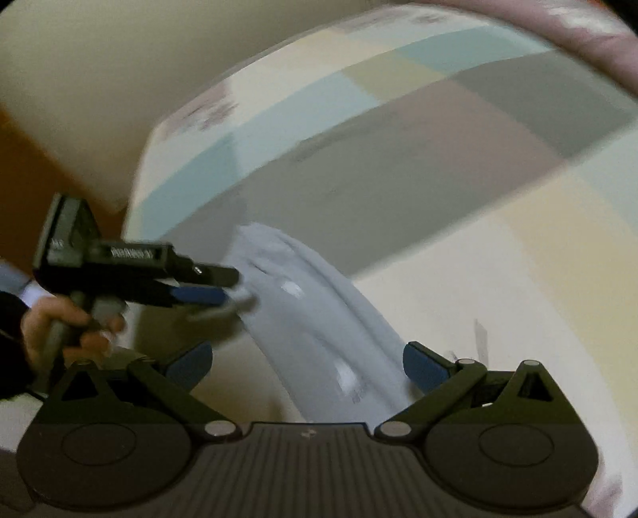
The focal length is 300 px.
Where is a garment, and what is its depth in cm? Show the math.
Position in the image: (319, 339)
Endpoints: (264, 354), (360, 292)
Size in the image = sqrt((360 - 264)^2 + (354 - 292)^2) = 114 px
Physical size ≈ 8.9 cm
Depth = focal length * physical size / size in the image = 300 * 8.9 / 114 = 23.4 cm
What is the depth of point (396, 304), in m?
0.20
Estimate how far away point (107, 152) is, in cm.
95.2
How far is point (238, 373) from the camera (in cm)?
22.7
